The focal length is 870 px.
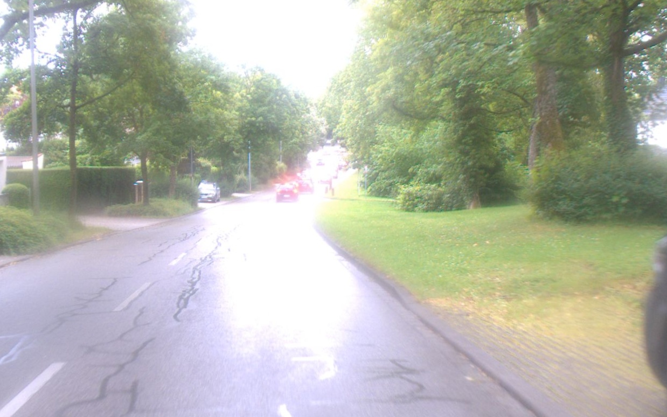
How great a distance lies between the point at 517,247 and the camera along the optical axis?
1437cm

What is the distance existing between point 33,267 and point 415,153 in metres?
33.9

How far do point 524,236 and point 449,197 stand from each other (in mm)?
27425

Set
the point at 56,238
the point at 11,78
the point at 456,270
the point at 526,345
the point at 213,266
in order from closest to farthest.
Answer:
the point at 526,345
the point at 456,270
the point at 213,266
the point at 56,238
the point at 11,78

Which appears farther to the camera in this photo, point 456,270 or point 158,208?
point 158,208

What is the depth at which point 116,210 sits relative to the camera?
147 ft

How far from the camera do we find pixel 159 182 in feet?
181

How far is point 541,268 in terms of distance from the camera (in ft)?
40.9

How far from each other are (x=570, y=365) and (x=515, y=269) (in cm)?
517

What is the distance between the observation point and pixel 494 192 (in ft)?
142

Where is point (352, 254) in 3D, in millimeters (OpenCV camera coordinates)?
(389, 896, 17900)

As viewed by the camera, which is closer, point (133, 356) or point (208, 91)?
point (133, 356)

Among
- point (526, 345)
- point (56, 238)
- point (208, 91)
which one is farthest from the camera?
point (208, 91)

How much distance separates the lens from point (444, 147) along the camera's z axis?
4311cm

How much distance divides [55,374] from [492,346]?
3900 mm

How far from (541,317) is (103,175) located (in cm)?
4323

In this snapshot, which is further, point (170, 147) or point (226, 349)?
point (170, 147)

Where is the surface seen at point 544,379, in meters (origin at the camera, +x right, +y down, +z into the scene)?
(1.62, 1.25, 6.89)

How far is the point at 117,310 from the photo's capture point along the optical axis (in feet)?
33.2

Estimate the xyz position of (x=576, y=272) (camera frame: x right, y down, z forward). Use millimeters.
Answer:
(3189, 803, 11732)

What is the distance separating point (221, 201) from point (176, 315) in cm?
6296

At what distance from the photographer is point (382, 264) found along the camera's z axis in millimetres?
14605

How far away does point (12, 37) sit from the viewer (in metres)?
28.7
